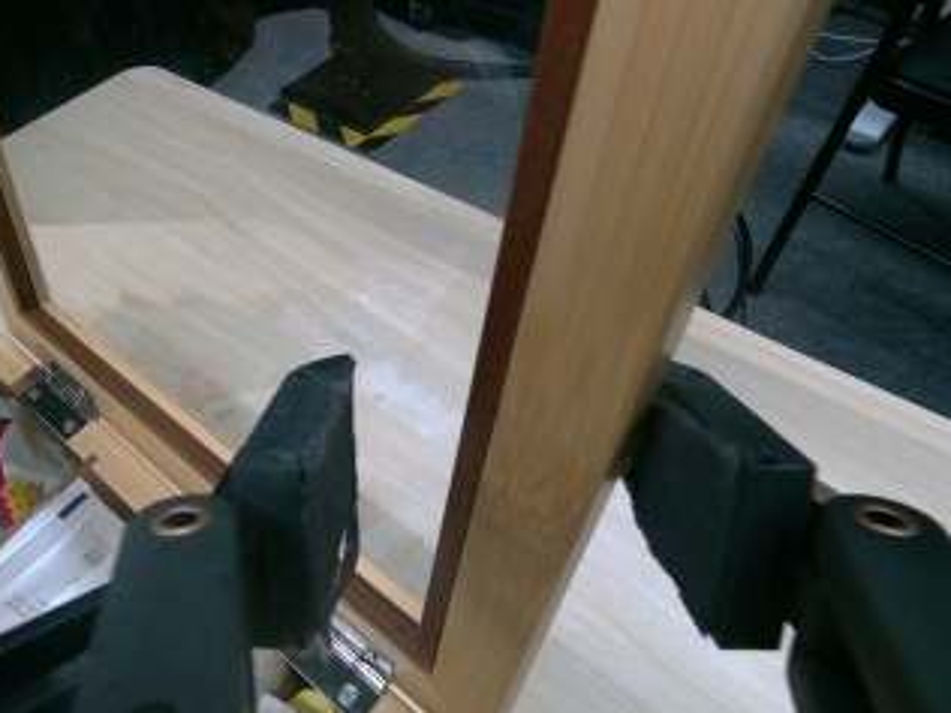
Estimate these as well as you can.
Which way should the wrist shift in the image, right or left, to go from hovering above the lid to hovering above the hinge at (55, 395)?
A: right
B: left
B
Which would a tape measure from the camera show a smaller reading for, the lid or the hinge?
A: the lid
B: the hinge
A
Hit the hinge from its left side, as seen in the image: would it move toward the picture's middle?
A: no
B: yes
B
